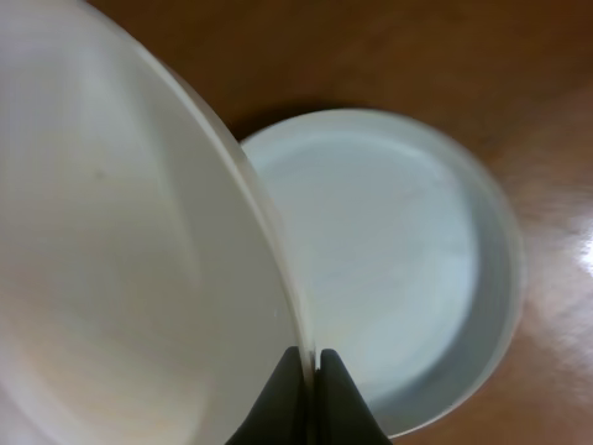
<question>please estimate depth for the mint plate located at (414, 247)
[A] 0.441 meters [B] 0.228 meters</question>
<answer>B</answer>
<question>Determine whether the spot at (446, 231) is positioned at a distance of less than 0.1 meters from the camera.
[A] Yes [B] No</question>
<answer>B</answer>
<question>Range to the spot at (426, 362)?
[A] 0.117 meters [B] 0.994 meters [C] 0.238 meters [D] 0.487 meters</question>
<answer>C</answer>
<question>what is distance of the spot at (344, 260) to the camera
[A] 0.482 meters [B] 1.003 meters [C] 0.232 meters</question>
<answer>C</answer>
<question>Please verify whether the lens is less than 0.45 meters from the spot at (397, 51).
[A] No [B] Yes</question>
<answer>B</answer>
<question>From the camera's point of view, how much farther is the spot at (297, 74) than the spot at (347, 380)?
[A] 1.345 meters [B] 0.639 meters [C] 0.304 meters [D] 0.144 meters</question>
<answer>D</answer>
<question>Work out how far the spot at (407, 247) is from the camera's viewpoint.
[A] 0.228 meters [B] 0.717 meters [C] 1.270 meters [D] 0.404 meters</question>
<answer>A</answer>
